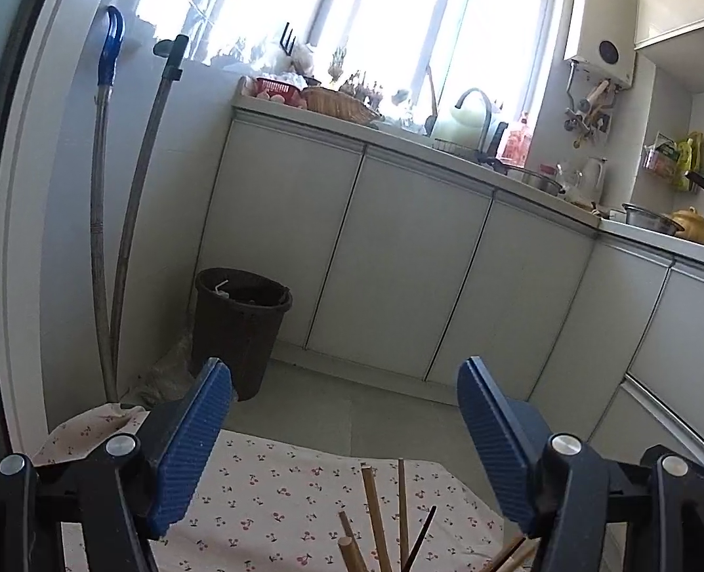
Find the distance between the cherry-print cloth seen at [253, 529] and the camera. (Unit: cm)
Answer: roughly 38.5 centimetres
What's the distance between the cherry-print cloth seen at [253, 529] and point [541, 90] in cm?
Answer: roughly 188.0 centimetres
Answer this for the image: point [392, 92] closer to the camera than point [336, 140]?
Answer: no
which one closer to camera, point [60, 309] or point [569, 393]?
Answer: point [60, 309]
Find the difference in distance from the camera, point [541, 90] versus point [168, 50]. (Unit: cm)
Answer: roughly 102.7 centimetres
